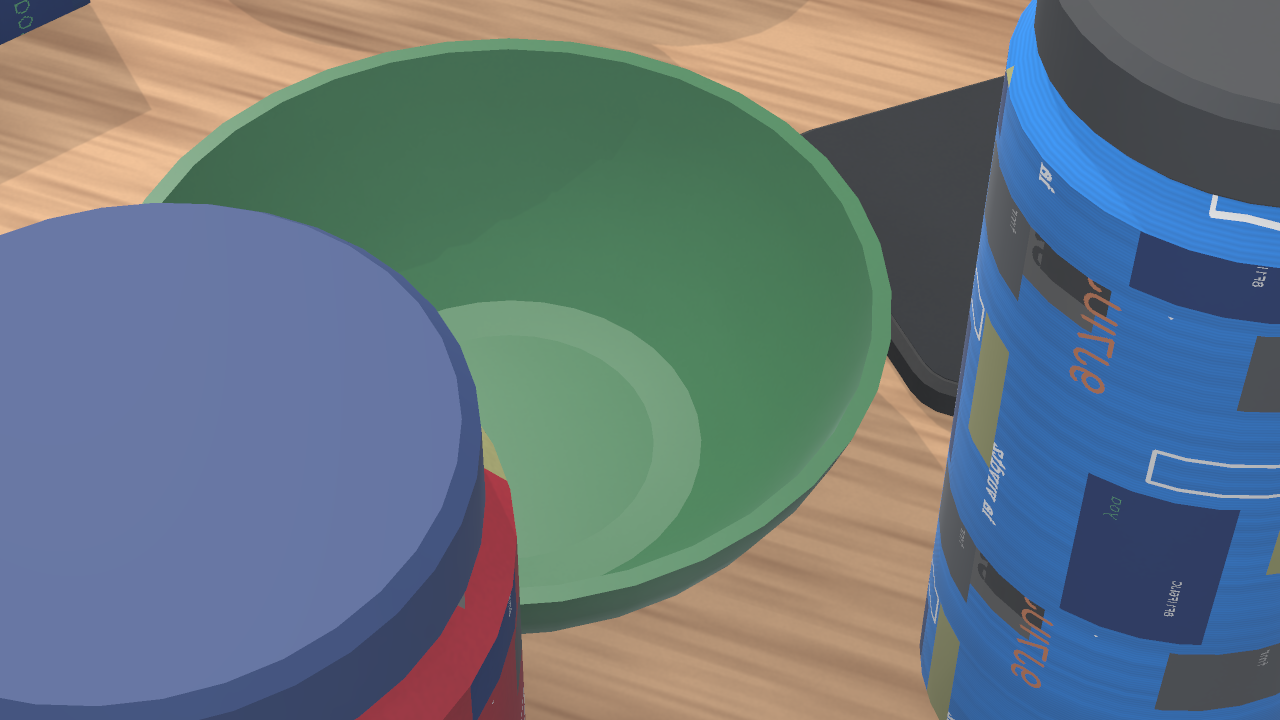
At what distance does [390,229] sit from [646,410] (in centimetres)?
5.7

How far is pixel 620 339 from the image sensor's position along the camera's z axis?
1.431 ft

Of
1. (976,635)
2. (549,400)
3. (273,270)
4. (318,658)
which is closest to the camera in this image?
(318,658)

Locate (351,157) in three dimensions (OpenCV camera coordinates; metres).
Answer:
(-0.051, -0.036, 0.434)

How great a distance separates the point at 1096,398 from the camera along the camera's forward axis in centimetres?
30.6

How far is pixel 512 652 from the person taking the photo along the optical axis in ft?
0.910

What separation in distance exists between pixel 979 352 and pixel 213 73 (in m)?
0.216

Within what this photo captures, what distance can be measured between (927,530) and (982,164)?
0.083m

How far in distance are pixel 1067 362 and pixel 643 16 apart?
21.7 cm

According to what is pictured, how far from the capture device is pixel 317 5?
50.5 cm

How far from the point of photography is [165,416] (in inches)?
10.26

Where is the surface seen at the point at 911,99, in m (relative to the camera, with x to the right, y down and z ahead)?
(0.053, -0.051, 0.487)

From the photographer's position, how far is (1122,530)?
31.9 centimetres

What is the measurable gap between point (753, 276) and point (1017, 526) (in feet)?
0.344

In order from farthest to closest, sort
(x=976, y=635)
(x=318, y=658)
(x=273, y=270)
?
(x=976, y=635)
(x=273, y=270)
(x=318, y=658)

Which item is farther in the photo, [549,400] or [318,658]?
[549,400]

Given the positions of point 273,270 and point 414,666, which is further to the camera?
point 273,270

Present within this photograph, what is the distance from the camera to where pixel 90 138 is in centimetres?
47.8

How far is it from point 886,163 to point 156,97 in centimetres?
14.4

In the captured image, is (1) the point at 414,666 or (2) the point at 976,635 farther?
(2) the point at 976,635

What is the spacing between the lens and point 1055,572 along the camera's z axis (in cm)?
33.2

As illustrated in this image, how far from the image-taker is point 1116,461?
1.019 ft

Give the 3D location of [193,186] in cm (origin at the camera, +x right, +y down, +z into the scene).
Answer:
(-7.5, -2.9, 41.3)
